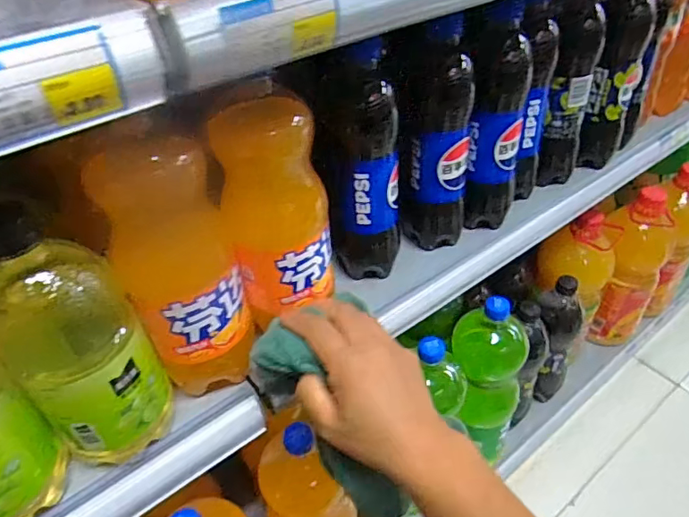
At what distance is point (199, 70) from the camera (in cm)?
25.3

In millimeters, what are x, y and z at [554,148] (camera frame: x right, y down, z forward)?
(242, -126, 594)

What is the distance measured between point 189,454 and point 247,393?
0.063 meters

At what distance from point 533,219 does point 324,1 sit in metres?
0.417

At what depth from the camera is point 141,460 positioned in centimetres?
38.5

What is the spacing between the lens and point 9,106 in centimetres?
20.7

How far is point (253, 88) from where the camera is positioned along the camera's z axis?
1.086 ft

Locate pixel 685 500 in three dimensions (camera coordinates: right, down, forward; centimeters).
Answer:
(65.3, 46.3, 98.3)

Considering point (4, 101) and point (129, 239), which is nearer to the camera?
point (4, 101)

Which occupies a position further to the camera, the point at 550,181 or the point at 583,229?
the point at 583,229

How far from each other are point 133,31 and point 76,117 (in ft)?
0.147

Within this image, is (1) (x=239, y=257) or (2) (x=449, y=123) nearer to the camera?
(1) (x=239, y=257)

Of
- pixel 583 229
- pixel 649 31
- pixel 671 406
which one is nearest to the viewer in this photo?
pixel 649 31

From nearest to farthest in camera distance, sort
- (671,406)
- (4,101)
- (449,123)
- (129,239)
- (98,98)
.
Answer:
(4,101), (98,98), (129,239), (449,123), (671,406)

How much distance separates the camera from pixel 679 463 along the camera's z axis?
1.003m

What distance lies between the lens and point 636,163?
703mm

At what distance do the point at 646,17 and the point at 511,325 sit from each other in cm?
37.0

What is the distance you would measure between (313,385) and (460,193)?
0.259 m

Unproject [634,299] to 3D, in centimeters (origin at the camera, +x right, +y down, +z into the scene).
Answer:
(49.7, 7.0, 88.3)

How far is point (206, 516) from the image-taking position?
19.21 inches

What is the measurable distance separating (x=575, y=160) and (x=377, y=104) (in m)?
0.321

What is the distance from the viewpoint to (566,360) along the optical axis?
31.98 inches

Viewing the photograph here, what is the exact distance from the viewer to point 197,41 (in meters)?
0.244
